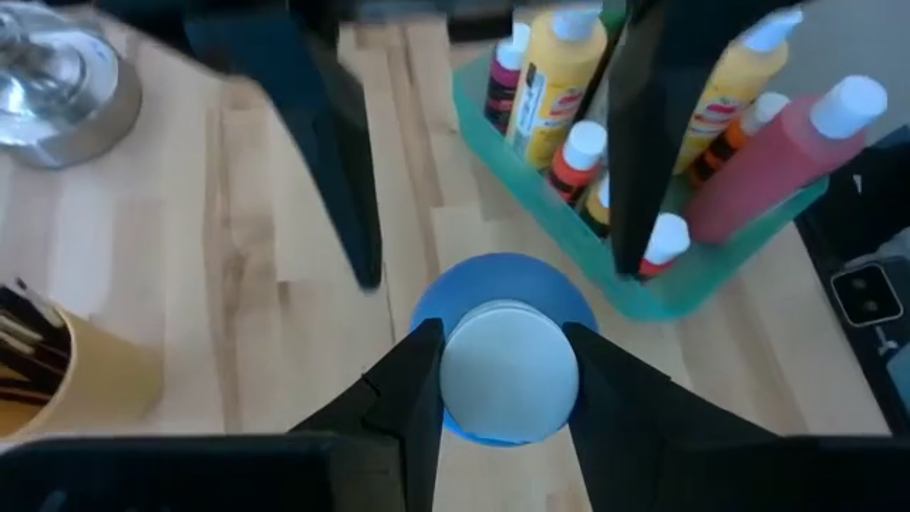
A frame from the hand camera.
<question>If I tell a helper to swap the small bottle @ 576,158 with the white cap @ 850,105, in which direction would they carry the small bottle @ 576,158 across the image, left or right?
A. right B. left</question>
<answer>A.</answer>
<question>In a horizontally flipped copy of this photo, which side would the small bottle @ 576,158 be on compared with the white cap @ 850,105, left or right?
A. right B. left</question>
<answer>A.</answer>
